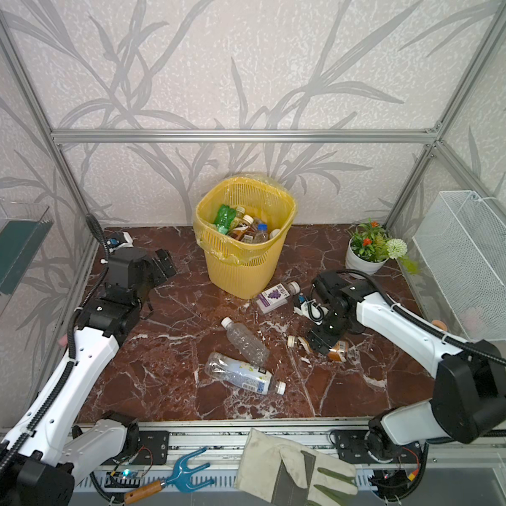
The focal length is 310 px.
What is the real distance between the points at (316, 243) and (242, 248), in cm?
49.8
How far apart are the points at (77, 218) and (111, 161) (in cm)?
28.3
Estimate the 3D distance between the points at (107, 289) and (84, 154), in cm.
65.8
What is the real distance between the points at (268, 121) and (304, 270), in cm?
50.9
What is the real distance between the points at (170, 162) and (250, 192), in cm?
30.2
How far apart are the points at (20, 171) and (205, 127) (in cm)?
53.9
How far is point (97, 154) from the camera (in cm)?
102.5
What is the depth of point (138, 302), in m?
0.588
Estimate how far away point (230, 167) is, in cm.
107.4
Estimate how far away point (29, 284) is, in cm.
89.1
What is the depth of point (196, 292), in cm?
103.7
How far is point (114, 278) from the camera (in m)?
0.547
